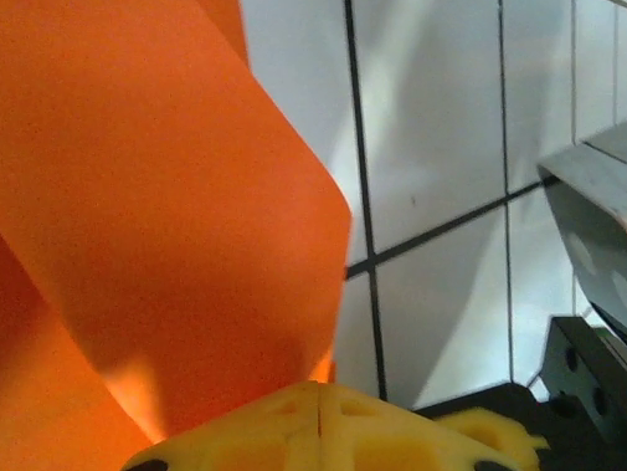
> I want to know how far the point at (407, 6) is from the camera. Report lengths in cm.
14.7
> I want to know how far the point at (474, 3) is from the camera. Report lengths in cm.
17.9
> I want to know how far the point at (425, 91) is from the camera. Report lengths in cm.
15.7
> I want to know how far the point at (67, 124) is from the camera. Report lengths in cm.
6.6
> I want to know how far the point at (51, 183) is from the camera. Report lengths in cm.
6.4
